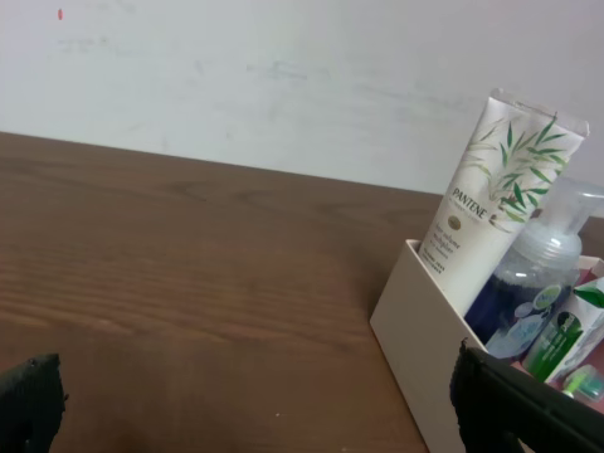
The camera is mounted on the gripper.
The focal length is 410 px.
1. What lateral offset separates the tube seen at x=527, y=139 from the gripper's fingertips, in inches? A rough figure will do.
right by 6
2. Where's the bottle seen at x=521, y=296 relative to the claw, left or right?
right
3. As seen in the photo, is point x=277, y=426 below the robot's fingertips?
yes
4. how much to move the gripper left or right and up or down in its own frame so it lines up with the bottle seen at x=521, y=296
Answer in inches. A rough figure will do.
right by 8; down by 4
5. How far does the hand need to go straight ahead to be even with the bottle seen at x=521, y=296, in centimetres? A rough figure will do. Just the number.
17
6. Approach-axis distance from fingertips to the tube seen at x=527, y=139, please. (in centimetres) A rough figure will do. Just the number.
17
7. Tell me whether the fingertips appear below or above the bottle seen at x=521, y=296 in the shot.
below
